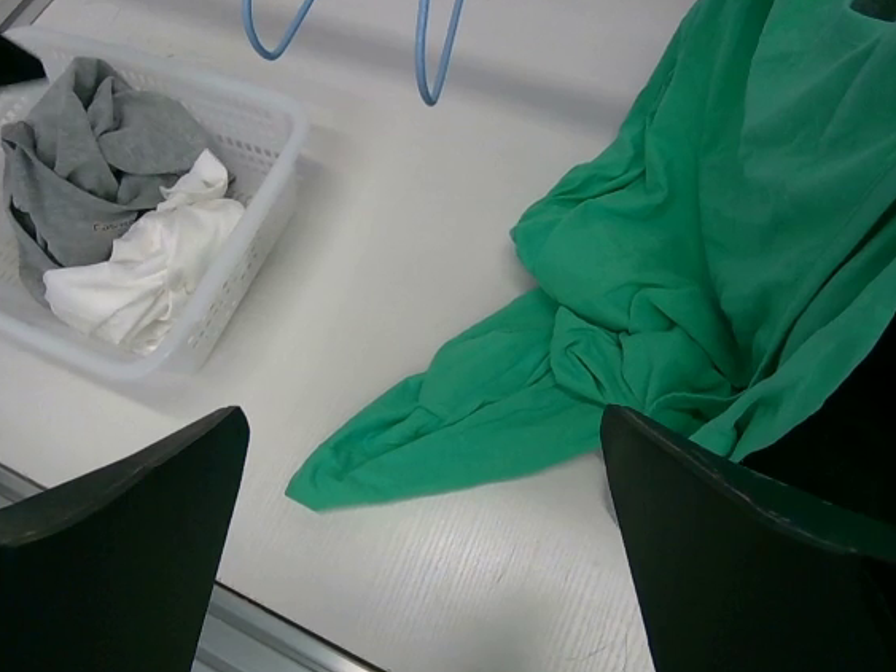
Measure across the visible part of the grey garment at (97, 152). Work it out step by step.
Actual size ~ 17.2 cm
Opposite edges: (16, 229), (160, 94)
Size in pixels = sqrt((160 - 16)**2 + (229 - 94)**2) = 197 px
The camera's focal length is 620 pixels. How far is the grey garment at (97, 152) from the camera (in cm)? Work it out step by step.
Distance = focal length * actual size / size in pixels = 620 * 17.2 / 197 = 54.1 cm
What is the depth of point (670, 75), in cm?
49.5
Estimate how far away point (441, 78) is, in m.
0.623
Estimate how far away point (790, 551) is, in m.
0.073
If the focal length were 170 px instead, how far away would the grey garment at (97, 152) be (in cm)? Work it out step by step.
Distance = focal length * actual size / size in pixels = 170 * 17.2 / 197 = 14.8 cm
